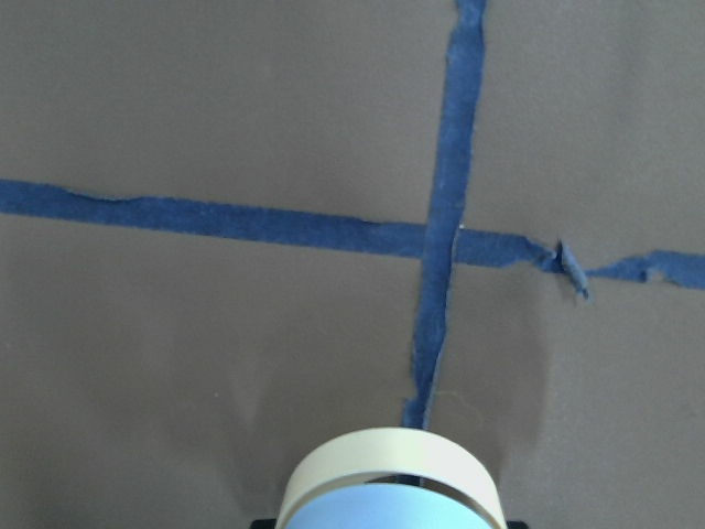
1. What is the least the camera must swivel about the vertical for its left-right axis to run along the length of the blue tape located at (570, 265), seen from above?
Roughly 57 degrees
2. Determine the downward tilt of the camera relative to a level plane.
Roughly 81 degrees
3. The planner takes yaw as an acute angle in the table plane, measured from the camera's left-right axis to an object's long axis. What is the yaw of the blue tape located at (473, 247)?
Roughly 6 degrees
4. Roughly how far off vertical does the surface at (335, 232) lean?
Roughly 90 degrees
